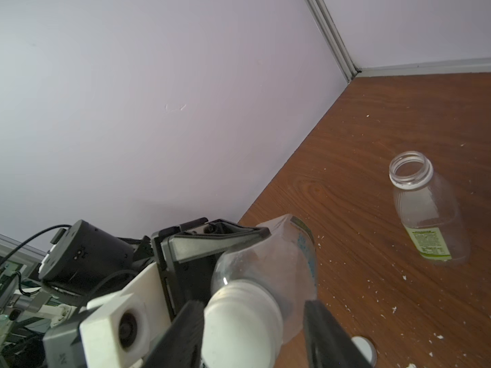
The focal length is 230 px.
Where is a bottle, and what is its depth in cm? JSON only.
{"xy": [423, 195], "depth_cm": 26.1}
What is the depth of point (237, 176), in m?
0.733
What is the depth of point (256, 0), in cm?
59.9
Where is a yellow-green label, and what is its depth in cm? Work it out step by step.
Location: (428, 240)
Endpoints: (416, 248), (442, 236)
Apparent size = √((442 − 416)² + (248 − 236)²) = 29 px
Real size ≈ 3.9 cm
Distance = focal length × real size ÷ apparent size = 230 × 3.9 ÷ 29 = 30.9 cm
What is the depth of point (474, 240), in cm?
33.3
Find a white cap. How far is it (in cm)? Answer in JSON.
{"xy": [242, 332], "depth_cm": 10.5}
